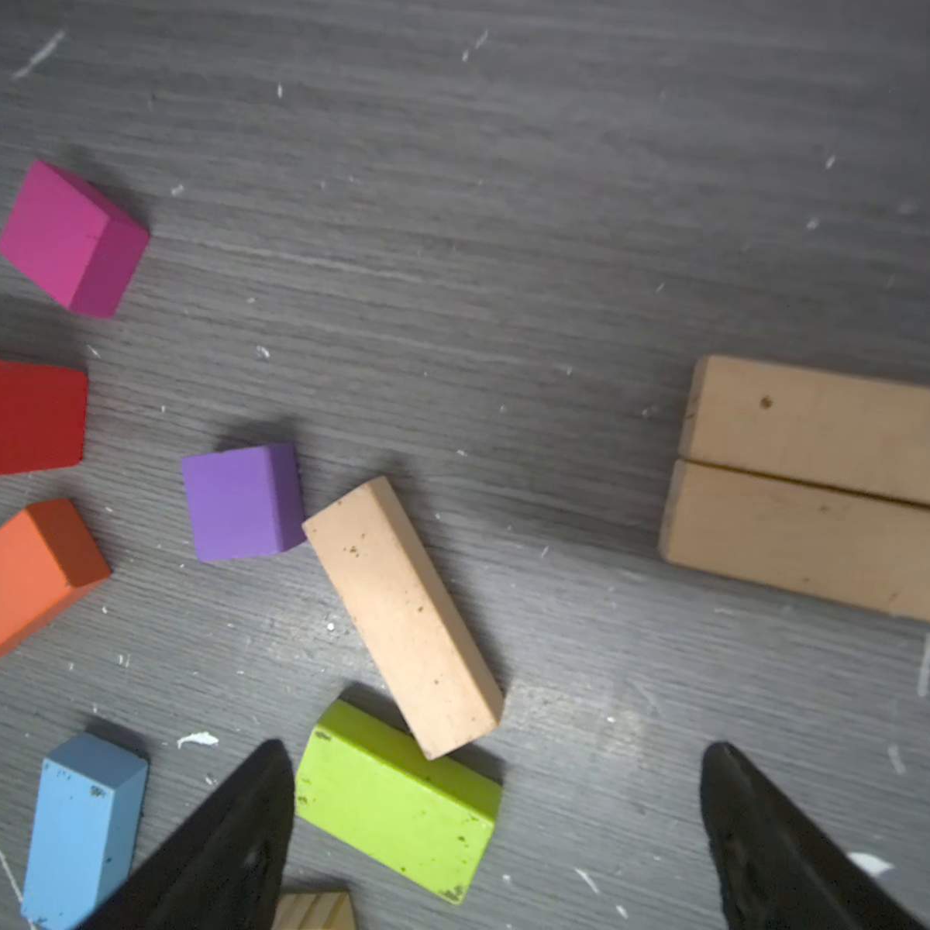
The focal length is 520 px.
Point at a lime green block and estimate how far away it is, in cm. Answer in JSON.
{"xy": [413, 811], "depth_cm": 15.4}
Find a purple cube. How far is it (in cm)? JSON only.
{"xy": [242, 486], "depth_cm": 15.1}
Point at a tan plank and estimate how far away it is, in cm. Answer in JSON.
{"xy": [893, 440], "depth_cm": 12.3}
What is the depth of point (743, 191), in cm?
13.5
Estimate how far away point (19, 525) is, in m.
0.165
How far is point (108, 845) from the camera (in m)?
0.176
